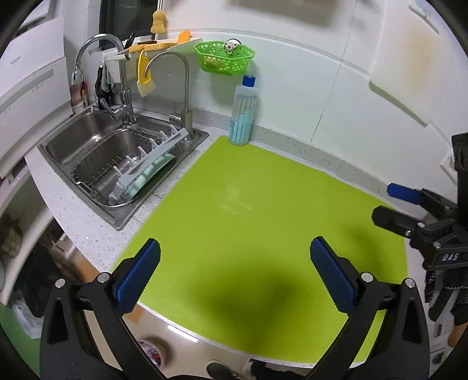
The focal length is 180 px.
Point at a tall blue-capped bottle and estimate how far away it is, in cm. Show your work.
Position in the image: (244, 111)
Edge pixels: (232, 108), (255, 112)
Span in the image = √((255 - 232)² + (112 - 108)²) = 23 px
Physical span ≈ 6.2 cm
Distance = focal length · physical span / span in the image = 180 · 6.2 / 23 = 48.5 cm
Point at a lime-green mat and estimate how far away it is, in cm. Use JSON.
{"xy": [251, 222], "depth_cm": 36.5}
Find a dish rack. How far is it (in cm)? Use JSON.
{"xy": [146, 163], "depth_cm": 31.8}
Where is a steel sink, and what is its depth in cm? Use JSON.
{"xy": [87, 128], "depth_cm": 66.3}
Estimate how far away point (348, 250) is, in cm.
34.0
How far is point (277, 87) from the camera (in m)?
0.431
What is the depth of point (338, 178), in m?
0.507
